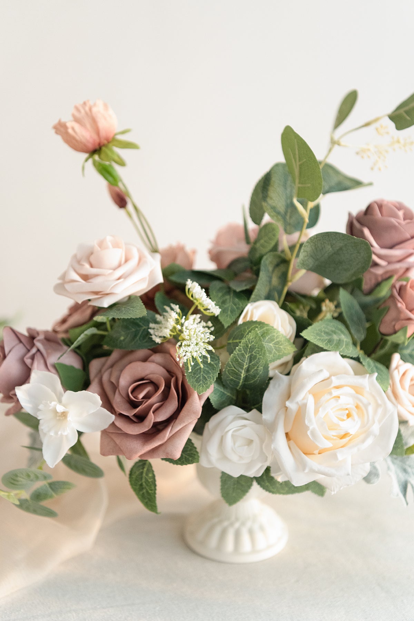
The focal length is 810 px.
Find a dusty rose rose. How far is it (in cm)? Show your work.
Location: (145, 402)
Edge pixels: (126, 351), (167, 457)
Size in pixels = sqrt((167 - 126)^2 + (457 - 351)^2) = 114 px
Physical size: about 8.7 cm
Depth = focal length * physical size / size in pixels = 810 * 8.7 / 114 = 61.8 cm
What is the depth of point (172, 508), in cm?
82.7
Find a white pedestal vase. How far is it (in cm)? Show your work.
Location: (234, 526)
Edge pixels: (191, 513), (284, 546)
Size in pixels = sqrt((284 - 191)^2 + (546 - 513)^2) = 99 px
Physical size: about 9.1 cm
Depth = focal length * physical size / size in pixels = 810 * 9.1 / 99 = 74.5 cm
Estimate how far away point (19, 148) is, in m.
1.003
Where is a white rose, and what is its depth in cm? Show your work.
Location: (327, 421)
Edge pixels: (326, 487), (329, 351)
Size in pixels = sqrt((329 - 326)^2 + (487 - 351)^2) = 136 px
Physical size: about 10.2 cm
Depth = focal length * physical size / size in pixels = 810 * 10.2 / 136 = 60.8 cm
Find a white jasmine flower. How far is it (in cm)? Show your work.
Location: (60, 413)
Edge pixels: (25, 384), (91, 431)
Size in pixels = sqrt((91 - 25)^2 + (431 - 384)^2) = 81 px
Physical size: about 6.1 cm
Depth = focal length * physical size / size in pixels = 810 * 6.1 / 81 = 61.0 cm
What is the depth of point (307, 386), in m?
0.597
